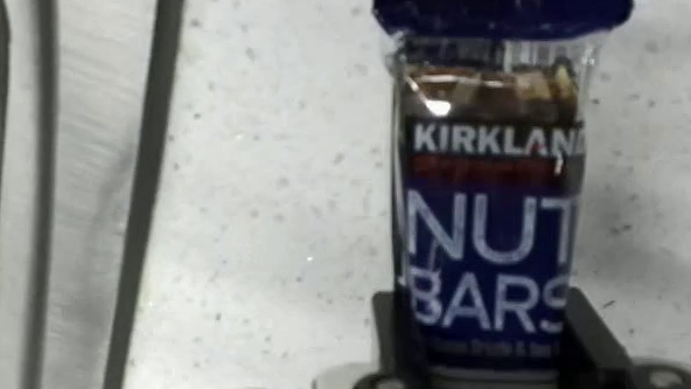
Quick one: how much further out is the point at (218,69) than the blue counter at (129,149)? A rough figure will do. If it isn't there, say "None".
None
Locate the packet with one point. If it isn't there, say "None".
(493,228)
Not the pixel distance, the real one: how far is the point at (395,365) from the point at (424,54)? A rough figure will do.
Around 5 cm.
